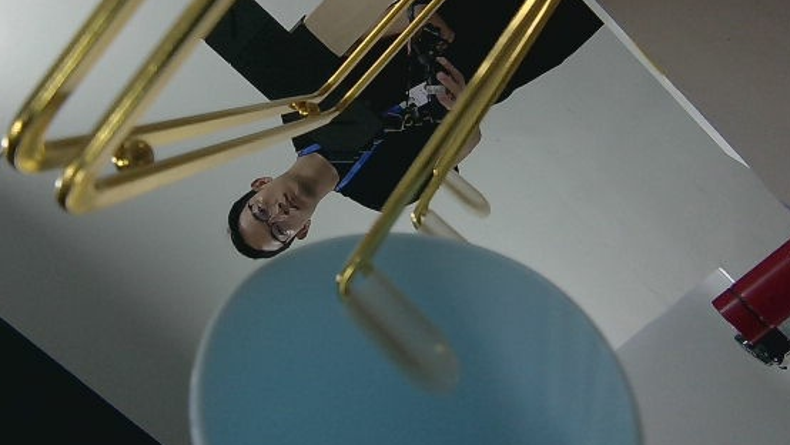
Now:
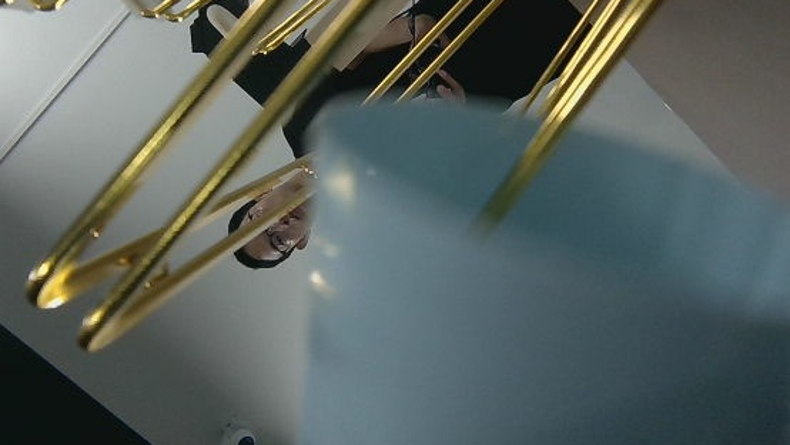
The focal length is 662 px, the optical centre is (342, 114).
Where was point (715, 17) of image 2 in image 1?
out of view
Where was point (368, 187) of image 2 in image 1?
moved
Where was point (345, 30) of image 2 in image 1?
moved
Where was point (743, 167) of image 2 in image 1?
[743, 136]
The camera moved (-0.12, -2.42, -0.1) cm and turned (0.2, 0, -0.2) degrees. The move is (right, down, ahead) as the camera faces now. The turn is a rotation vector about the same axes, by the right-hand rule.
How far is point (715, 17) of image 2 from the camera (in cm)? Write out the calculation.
In image 1: out of view, so can't triangulate
Estimated depth ≈ 32.9 cm
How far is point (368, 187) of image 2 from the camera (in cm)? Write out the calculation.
In image 1: it moved, so can't triangulate
Estimated depth ≈ 12.8 cm
